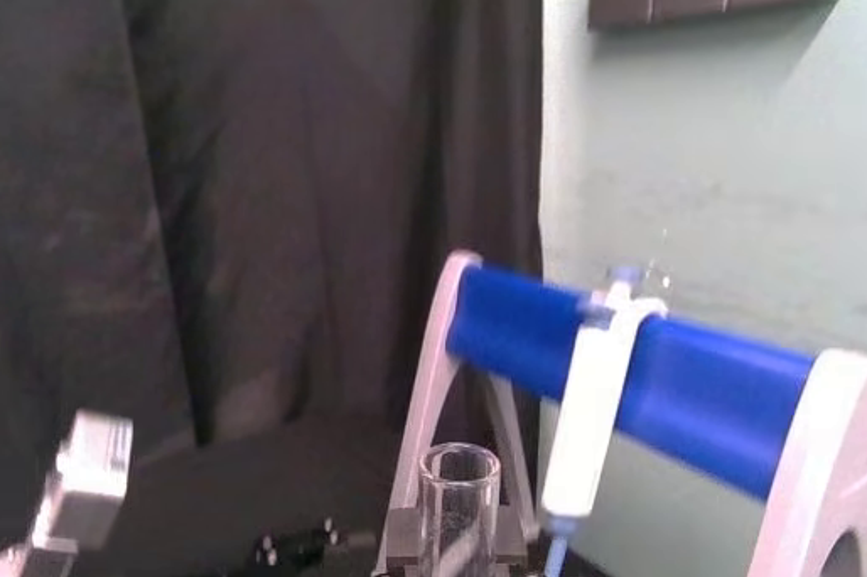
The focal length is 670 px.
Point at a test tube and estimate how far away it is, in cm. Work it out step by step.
Position in the image: (461, 473)
Edge pixels: (420, 554), (493, 554)
Size in pixels = 493 - 420 = 73 px
Real size: about 1.6 cm
Depth = focal length * real size / size in pixels = 670 * 1.6 / 73 = 14.7 cm
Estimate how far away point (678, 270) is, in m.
0.801
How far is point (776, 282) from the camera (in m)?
0.704
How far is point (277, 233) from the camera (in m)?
0.797
